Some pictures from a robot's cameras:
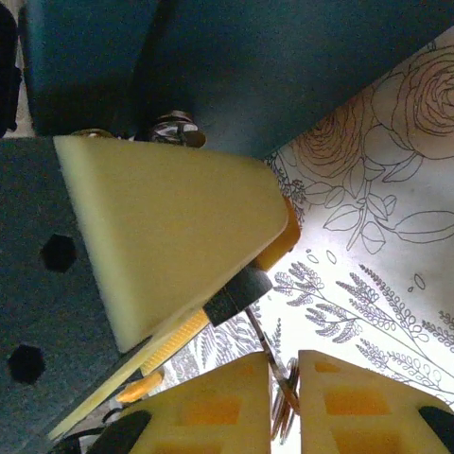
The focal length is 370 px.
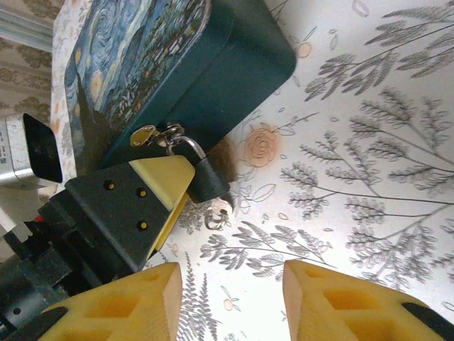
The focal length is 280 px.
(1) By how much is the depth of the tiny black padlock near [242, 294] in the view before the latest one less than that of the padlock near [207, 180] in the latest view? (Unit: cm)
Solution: 10.1 centimeters
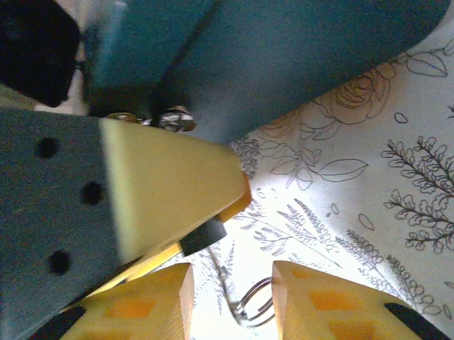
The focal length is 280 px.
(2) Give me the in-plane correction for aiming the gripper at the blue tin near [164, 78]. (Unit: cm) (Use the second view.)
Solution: left 3.2 centimeters; up 5.5 centimeters
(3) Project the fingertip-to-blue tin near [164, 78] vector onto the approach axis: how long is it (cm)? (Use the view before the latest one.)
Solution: 7.3 centimeters
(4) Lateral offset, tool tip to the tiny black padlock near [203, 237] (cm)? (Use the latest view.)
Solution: left 0.9 centimeters
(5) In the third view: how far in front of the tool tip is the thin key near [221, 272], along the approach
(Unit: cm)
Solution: 6.8 centimeters
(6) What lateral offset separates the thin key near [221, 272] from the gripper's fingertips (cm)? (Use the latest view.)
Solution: left 0.6 centimeters
